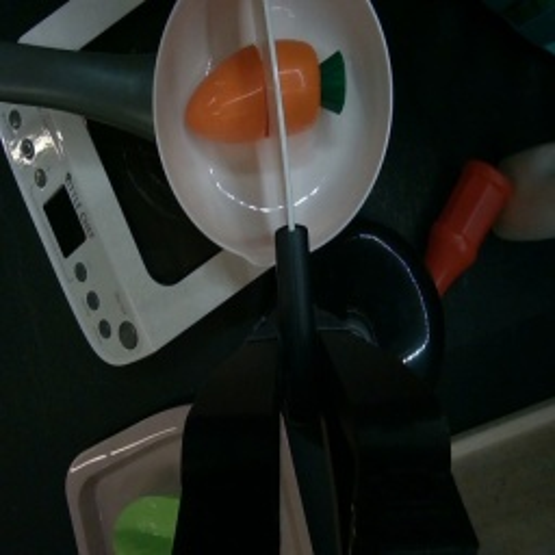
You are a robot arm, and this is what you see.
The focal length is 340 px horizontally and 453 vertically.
Give me the range from the camera to the surface at 443,70.
23 centimeters
Give me the range from the camera to the surface at 50,441.
22 centimeters
Give me the range from the camera to the surface at 7,165.
22 centimeters
Give me the range from the camera to the surface at 191,330.
22 centimeters
Give me the range from the camera to the surface at 506,183.
20 centimeters
Give me the range from the camera to the surface at 519,22.
21 centimeters
The surface at 517,146 is how far from the camera?
23 centimeters
